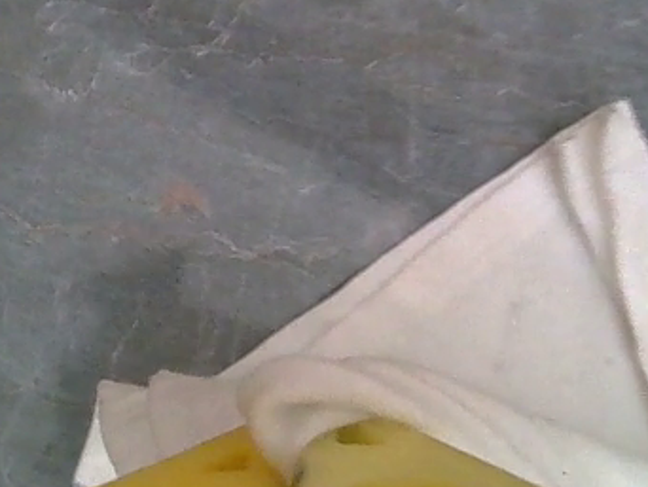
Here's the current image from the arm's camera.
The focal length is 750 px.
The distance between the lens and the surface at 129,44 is 25.7 centimetres.
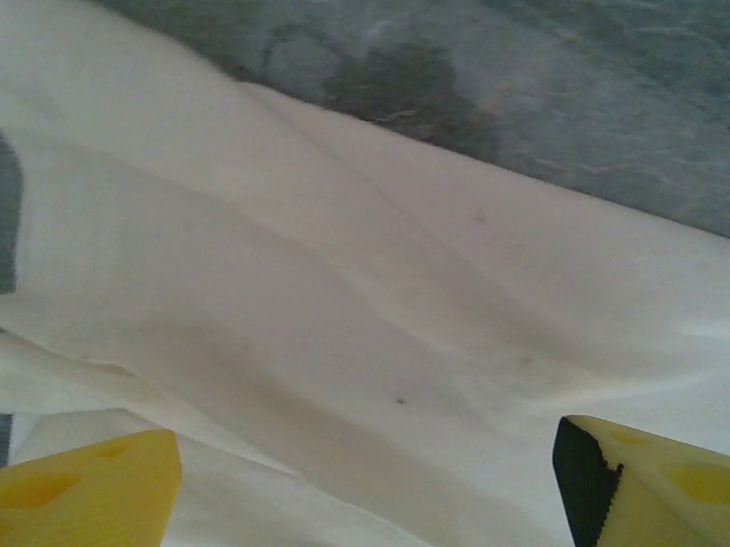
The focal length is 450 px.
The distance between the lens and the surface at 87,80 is 10.3 centimetres.
